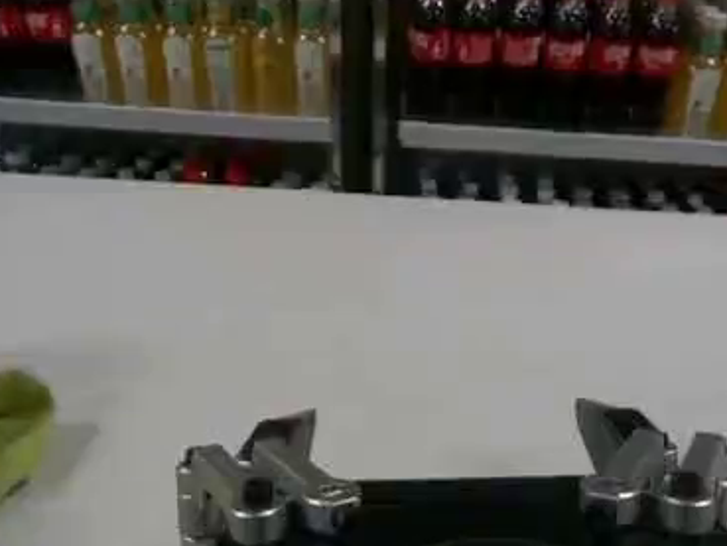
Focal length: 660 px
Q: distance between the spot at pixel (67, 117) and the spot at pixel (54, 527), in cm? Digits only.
99.0
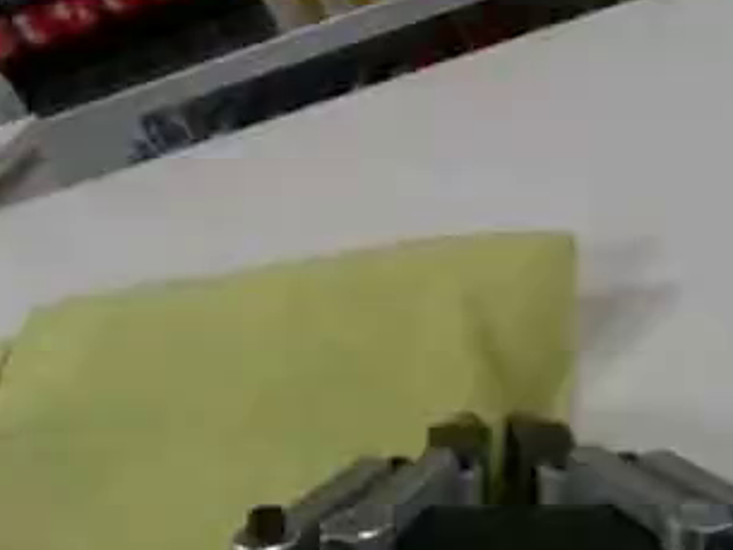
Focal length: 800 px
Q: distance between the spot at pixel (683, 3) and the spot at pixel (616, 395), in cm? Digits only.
30.8
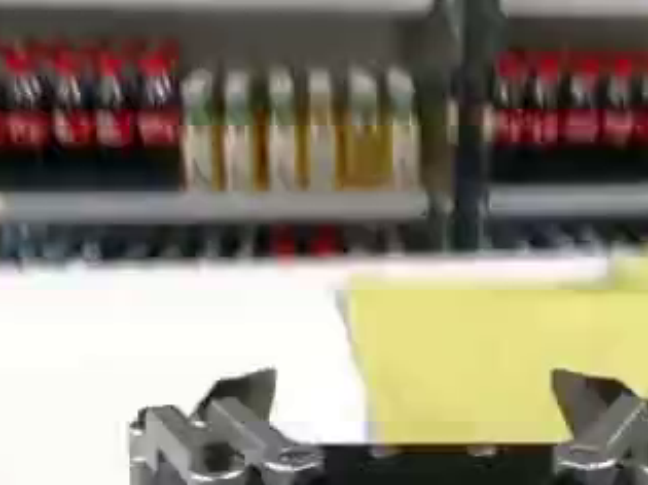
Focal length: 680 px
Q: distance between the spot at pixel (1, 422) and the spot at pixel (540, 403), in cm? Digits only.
31.4
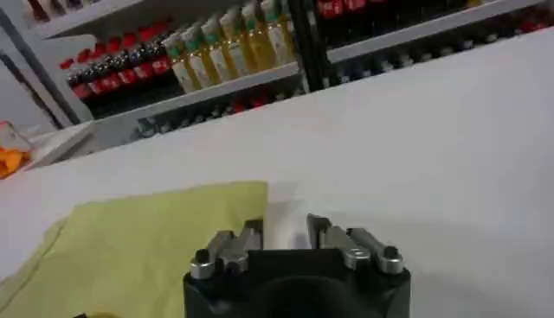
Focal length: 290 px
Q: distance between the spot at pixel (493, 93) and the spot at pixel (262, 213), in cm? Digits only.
30.2
